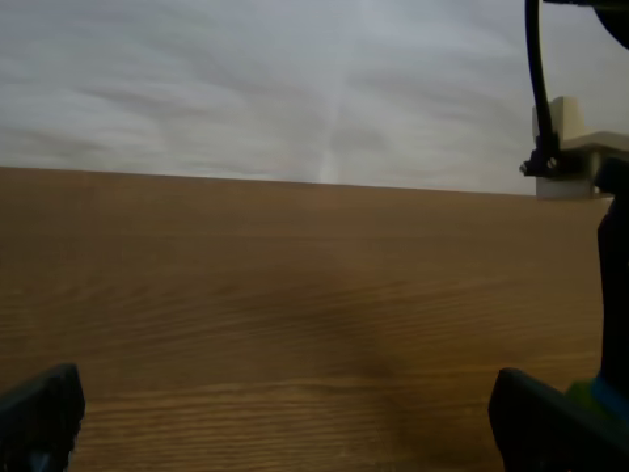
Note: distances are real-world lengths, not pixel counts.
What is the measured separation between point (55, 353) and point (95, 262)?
0.394 feet

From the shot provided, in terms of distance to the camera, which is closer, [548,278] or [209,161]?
[548,278]

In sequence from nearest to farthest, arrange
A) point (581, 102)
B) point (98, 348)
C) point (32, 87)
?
point (98, 348) → point (32, 87) → point (581, 102)

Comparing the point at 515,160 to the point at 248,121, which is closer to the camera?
the point at 248,121

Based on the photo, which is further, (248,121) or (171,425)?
(248,121)

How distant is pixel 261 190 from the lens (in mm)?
626

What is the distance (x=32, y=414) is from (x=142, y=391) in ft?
0.79

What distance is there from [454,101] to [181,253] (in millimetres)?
492

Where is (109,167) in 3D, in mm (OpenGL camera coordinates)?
(-290, 97, -579)

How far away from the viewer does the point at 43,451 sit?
82 millimetres

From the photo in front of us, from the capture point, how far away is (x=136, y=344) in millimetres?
329

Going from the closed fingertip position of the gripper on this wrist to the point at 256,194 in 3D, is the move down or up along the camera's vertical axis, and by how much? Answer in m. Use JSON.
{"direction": "up", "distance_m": 0.096}

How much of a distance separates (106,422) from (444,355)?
0.933 ft

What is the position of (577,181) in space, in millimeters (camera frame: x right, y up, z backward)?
(135, 28, -230)

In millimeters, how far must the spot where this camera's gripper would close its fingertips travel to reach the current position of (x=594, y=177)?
205

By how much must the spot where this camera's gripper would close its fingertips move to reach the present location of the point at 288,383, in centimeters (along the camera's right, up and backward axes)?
(-1.3, -7.8, -23.2)

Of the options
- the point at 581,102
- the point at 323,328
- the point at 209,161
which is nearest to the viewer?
the point at 323,328

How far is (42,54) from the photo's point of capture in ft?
1.57

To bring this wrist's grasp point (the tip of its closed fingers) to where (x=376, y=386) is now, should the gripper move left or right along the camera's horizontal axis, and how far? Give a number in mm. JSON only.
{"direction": "right", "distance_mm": 57}

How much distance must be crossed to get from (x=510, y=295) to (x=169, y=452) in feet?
1.35

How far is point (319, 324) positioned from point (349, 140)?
0.36 metres

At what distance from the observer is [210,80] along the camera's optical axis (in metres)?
0.56

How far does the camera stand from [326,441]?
0.961 ft

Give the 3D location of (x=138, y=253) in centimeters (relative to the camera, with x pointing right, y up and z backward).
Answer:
(-18.5, -1.9, -43.3)

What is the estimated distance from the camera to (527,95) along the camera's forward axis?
72.1cm

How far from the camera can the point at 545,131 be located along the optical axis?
240mm

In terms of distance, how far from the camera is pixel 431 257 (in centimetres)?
55.3
